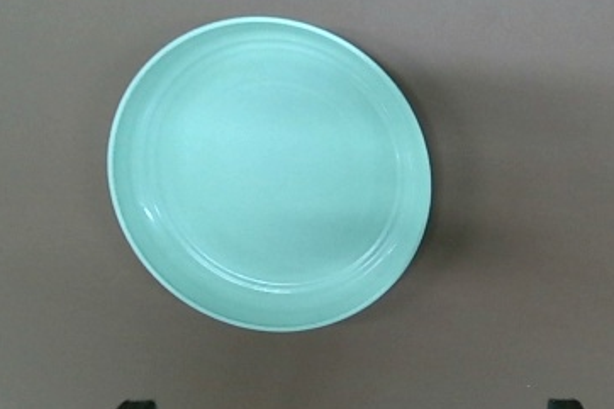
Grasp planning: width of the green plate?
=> ~195 mm
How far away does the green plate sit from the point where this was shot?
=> ~414 mm
